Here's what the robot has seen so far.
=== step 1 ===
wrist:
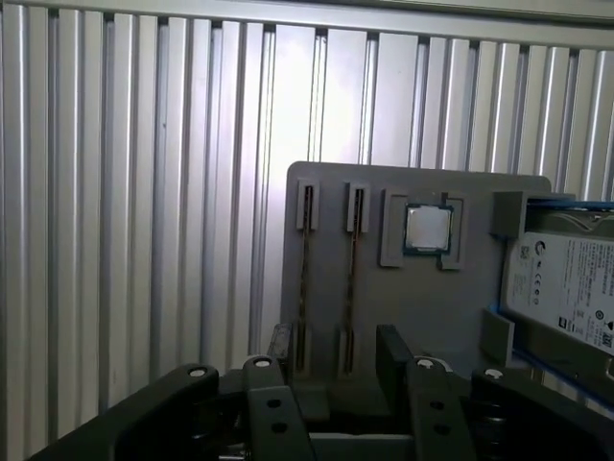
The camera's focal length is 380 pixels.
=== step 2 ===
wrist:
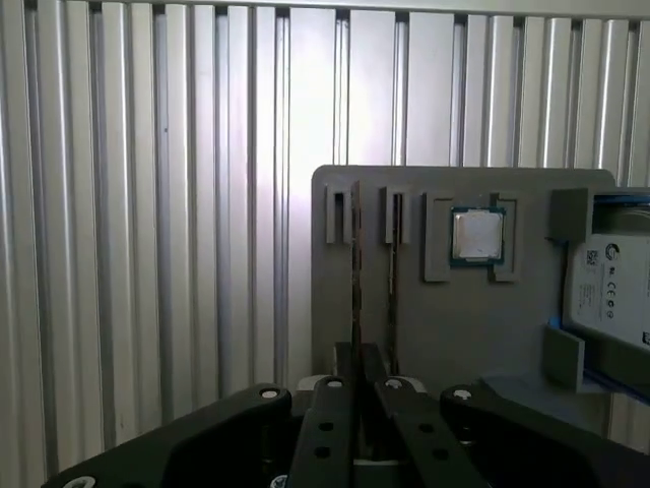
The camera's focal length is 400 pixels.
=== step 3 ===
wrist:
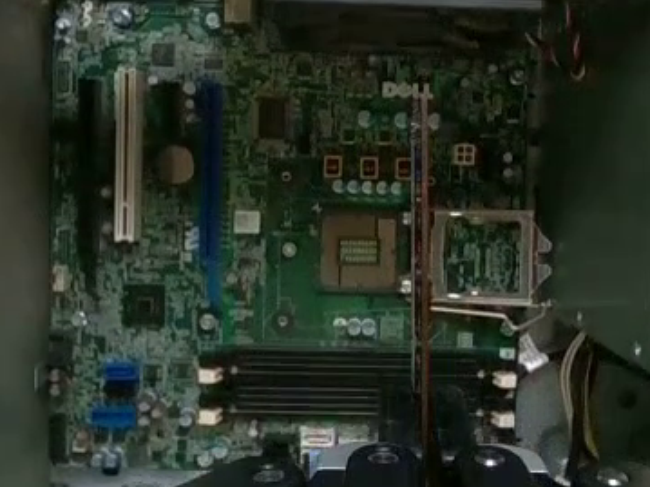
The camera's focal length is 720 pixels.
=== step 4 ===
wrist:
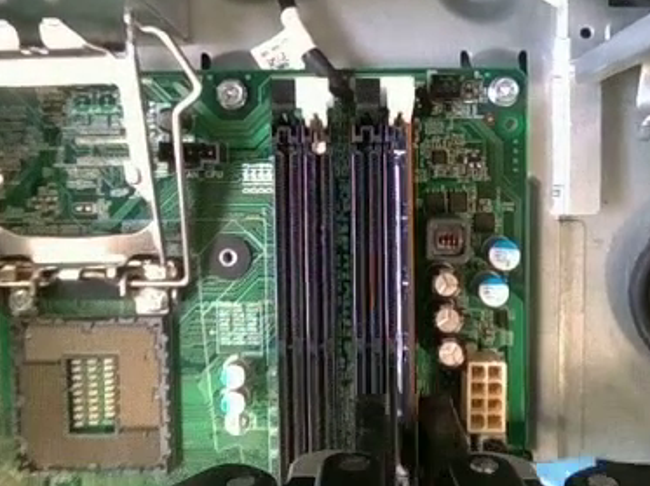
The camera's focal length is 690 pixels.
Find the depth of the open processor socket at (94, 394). Approx. 0.188 metres.
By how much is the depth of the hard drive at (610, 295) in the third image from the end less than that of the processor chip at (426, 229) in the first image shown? 0.051 metres.
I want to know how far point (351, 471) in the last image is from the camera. Approx. 0.117 metres.
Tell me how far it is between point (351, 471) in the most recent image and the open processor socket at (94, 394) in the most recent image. Approx. 0.097 metres.
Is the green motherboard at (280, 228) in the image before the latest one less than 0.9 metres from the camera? Yes.
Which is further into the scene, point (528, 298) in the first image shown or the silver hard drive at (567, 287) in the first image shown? Point (528, 298) in the first image shown.
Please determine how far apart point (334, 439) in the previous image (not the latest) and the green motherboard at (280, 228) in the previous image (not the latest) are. Approx. 0.112 metres.
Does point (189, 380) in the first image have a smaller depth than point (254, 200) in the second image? Yes.
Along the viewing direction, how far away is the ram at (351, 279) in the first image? Approx. 0.289 metres.
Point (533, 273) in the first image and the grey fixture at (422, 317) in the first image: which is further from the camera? The grey fixture at (422, 317) in the first image.
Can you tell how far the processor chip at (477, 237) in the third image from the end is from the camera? Approx. 0.255 metres.
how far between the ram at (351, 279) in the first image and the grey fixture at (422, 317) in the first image Approx. 0.065 metres.
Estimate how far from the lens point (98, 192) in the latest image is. Approx. 0.185 metres.
